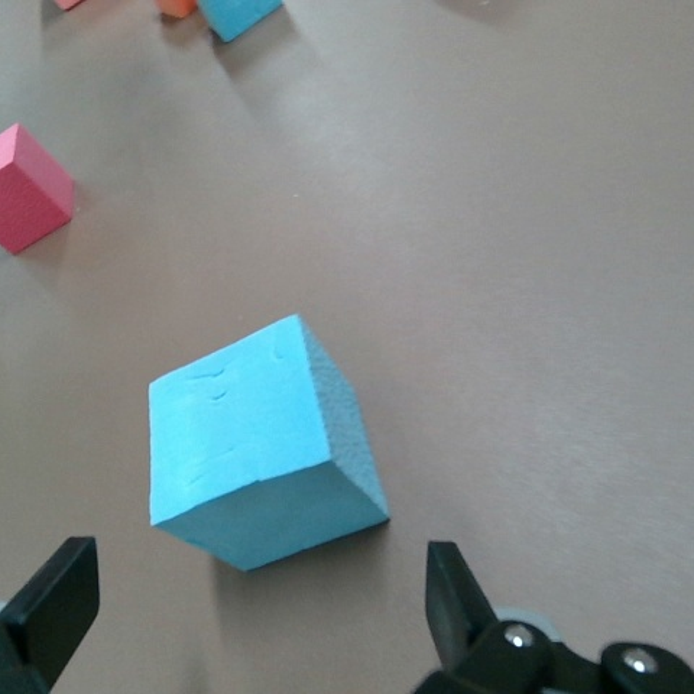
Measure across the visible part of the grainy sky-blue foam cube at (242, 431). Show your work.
Physical size ~ 8.0 cm
Edge pixels: (214, 352), (287, 554)
Apparent size = sqrt((287 - 214)**2 + (554 - 352)**2) = 215 px
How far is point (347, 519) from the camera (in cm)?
19.9
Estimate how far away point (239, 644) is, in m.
0.206
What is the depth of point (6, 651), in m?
0.101
